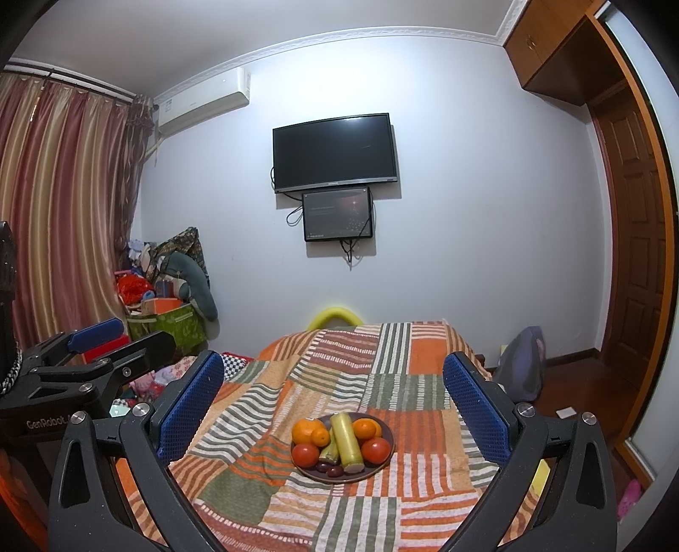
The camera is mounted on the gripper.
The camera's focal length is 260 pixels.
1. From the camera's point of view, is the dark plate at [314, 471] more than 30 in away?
no
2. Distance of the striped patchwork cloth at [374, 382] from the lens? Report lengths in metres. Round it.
0.64 m
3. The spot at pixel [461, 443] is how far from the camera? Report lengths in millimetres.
369 mm
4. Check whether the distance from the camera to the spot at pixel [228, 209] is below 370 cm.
yes
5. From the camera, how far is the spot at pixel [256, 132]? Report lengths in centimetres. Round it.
150 cm
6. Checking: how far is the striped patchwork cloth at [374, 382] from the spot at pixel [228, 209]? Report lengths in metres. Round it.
1.46 m
